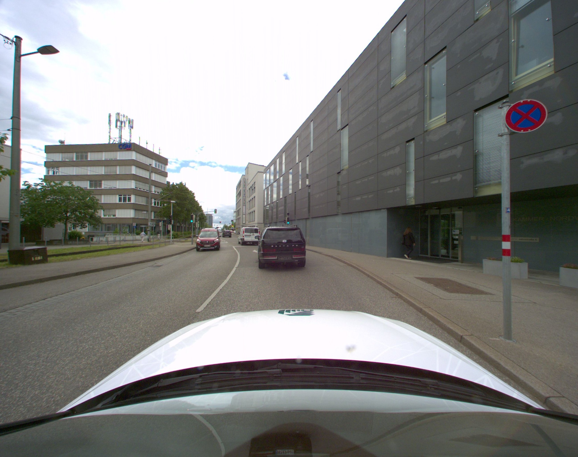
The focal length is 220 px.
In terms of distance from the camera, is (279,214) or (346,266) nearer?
(346,266)

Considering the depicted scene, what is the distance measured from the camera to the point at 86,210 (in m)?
25.4

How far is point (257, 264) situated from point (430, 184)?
8507 mm

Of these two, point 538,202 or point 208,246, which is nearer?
point 538,202

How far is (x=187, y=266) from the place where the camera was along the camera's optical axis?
31.4ft

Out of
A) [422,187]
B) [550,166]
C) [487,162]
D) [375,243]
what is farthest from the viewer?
[375,243]

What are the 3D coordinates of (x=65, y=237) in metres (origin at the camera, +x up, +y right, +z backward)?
(-1.22, -27.34, -25.98)

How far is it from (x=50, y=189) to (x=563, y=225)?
134ft

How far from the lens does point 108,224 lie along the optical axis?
163 feet

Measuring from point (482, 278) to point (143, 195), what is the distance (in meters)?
62.8

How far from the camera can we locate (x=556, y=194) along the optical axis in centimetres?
815

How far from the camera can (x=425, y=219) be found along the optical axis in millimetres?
13125

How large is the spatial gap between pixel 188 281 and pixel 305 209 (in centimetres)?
1703

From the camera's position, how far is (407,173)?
1088cm

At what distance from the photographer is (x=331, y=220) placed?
59.0 ft

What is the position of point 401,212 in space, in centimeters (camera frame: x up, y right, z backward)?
(86, 633, -1264)

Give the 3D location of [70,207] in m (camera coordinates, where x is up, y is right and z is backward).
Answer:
(2.35, -26.62, -25.86)

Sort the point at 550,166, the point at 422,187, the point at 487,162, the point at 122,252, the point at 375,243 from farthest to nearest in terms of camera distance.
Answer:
the point at 122,252
the point at 375,243
the point at 422,187
the point at 487,162
the point at 550,166

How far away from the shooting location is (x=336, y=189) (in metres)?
17.0

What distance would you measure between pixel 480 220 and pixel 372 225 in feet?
16.5

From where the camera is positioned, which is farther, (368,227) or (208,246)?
(208,246)

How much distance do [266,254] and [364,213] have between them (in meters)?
8.63

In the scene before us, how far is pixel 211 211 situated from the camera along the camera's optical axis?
50.0m
